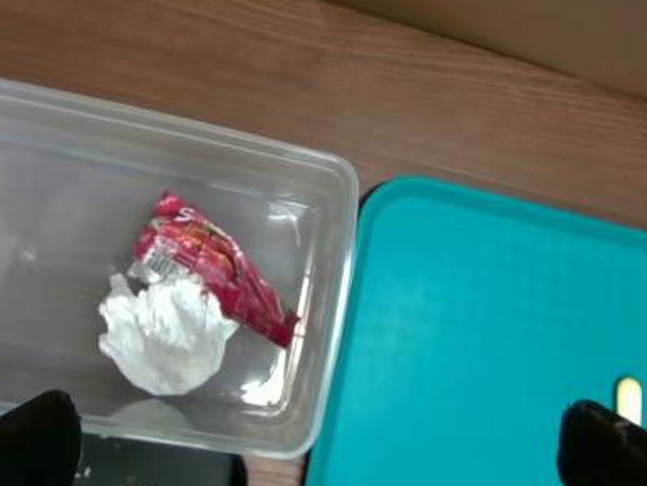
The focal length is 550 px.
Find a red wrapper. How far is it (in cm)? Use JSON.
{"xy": [183, 245], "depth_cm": 40.2}
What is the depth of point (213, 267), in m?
0.401
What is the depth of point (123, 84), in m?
0.437
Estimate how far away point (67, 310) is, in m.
0.396
